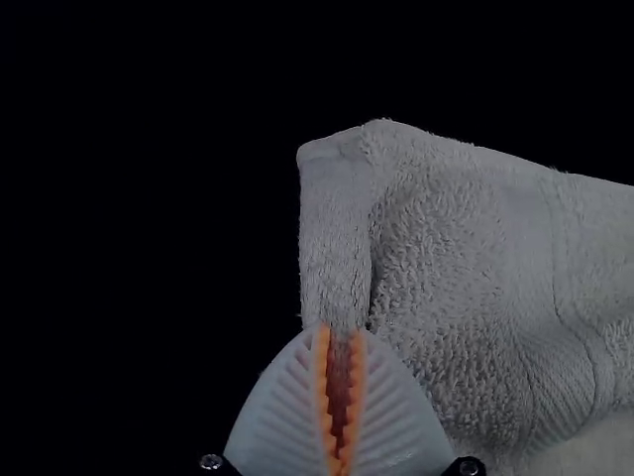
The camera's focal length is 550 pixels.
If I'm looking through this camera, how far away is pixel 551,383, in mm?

About 149mm.

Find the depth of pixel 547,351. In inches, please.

About 6.0in.

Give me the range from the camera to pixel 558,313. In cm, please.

About 15.6cm.

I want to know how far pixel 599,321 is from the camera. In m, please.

About 0.156m.

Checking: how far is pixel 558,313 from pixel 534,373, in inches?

About 0.8in.

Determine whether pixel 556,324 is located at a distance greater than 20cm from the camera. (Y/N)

N.

